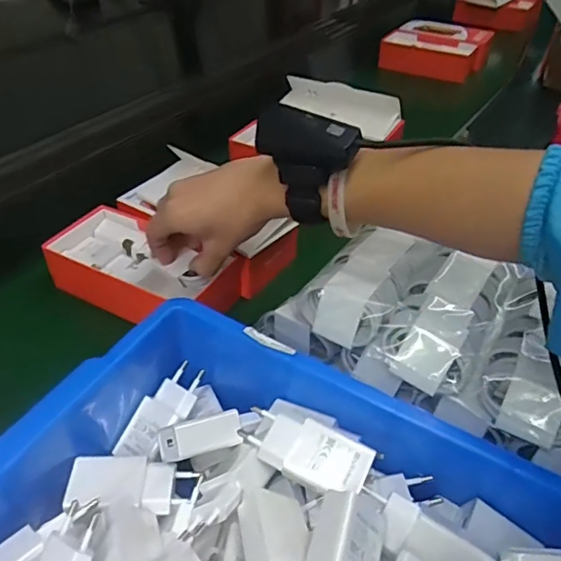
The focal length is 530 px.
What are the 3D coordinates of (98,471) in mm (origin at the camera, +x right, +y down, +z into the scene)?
(-116, 121, 337)

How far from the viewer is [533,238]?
1.038 ft

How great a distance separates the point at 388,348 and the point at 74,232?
1.150ft

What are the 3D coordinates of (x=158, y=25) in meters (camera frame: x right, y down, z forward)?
(-0.325, -0.677, 1.406)

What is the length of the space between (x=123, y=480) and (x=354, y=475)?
0.144 meters

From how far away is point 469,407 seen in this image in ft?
1.202

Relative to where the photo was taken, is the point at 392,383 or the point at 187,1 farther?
the point at 187,1

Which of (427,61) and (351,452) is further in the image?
(427,61)

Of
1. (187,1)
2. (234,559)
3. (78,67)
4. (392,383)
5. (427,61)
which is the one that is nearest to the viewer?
(234,559)

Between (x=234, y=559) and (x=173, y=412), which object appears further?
(x=173, y=412)

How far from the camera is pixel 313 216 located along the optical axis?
40.1cm

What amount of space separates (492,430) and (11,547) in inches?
12.06

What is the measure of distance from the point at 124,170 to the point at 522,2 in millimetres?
1053

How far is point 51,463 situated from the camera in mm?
333

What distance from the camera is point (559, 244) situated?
289 mm

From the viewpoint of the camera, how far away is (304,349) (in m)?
0.437

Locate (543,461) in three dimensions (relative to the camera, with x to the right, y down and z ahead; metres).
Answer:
(0.174, 0.120, 0.352)

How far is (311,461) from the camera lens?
1.034ft

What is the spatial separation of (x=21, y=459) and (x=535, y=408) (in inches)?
12.41

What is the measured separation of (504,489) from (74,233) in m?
0.453

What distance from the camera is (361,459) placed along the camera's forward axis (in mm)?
313

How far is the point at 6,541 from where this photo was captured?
29.5 centimetres

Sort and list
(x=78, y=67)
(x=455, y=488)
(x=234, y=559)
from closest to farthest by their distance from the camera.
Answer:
(x=234, y=559)
(x=455, y=488)
(x=78, y=67)
